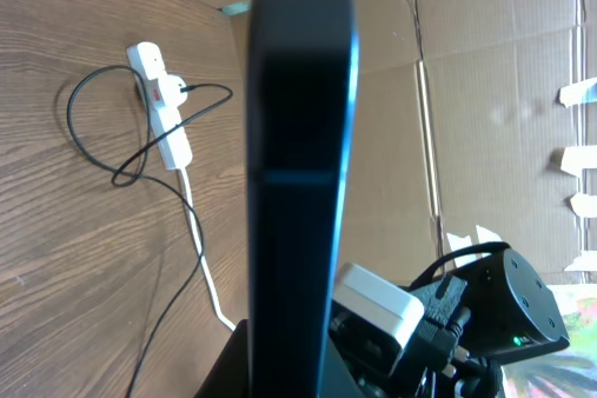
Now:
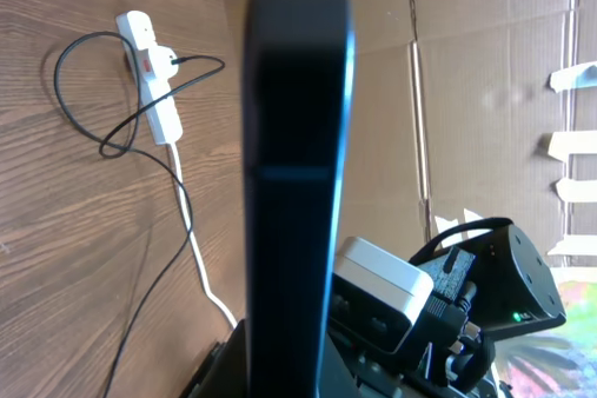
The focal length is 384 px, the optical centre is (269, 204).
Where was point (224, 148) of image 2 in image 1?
[233, 170]
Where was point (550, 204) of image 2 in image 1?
[565, 219]
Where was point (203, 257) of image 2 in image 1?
[214, 279]
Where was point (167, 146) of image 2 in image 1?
[177, 171]
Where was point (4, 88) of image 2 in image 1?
[20, 125]
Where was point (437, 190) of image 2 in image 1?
[448, 206]
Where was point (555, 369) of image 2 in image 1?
[578, 389]
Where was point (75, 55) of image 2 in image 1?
[88, 89]
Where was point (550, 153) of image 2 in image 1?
[563, 168]
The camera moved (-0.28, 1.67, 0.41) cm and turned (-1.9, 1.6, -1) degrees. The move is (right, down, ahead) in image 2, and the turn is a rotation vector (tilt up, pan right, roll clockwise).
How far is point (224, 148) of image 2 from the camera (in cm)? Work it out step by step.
In image 1: (233, 170)
Lens distortion: small
With the camera's turn undone = (233, 170) rotated by (1.9, -1.6, 1) degrees = (223, 156)
Parallax in y = 156 - 148 = 8 px, too small to triangulate
Depth by eye: about 89.3 cm
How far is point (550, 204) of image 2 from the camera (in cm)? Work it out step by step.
In image 1: (565, 219)
Lens distortion: small
With the camera's turn undone = (565, 219) rotated by (1.9, -1.6, 1) degrees = (548, 211)
Parallax in y = 211 - 204 = 7 px, too small to triangulate
Depth by eye: about 90.0 cm
